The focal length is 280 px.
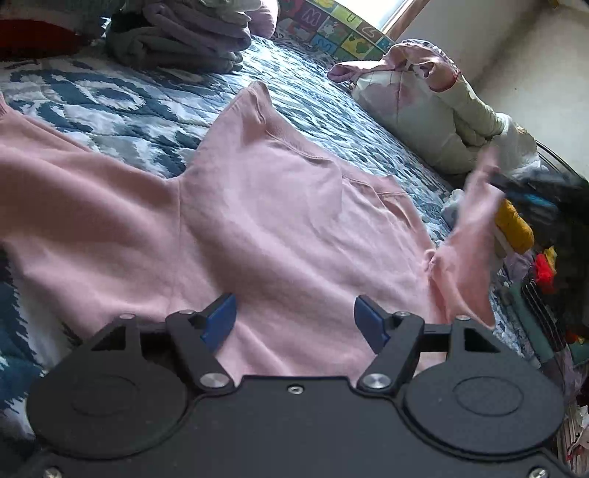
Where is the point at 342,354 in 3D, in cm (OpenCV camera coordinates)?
(3.1, 7.7, 17.0)

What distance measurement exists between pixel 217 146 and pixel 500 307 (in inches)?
23.02

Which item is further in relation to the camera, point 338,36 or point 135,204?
point 338,36

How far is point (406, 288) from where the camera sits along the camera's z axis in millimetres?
267

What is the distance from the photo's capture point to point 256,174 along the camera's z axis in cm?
24.3

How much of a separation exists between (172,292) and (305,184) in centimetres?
18.8

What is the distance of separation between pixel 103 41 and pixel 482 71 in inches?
88.49

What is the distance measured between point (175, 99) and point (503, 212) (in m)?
0.613

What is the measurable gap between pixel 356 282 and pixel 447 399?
0.176 m

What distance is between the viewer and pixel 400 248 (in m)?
0.314

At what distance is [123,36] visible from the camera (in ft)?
0.778

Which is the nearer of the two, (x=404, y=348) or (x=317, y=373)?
(x=404, y=348)

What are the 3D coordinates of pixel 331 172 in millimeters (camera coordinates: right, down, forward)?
(43, -77, 319)

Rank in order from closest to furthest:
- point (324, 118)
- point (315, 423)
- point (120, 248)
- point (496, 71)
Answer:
point (315, 423)
point (120, 248)
point (324, 118)
point (496, 71)

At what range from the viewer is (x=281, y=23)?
4.253ft

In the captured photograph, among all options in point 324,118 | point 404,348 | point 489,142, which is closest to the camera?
point 404,348

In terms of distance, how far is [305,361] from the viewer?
15.4cm

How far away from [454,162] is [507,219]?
524 millimetres

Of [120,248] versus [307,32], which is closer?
[120,248]

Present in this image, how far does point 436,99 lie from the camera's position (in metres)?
0.771

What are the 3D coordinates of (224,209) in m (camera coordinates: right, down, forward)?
(-0.049, -0.020, 0.184)

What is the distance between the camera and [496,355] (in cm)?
6.1

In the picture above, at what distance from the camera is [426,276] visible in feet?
1.015
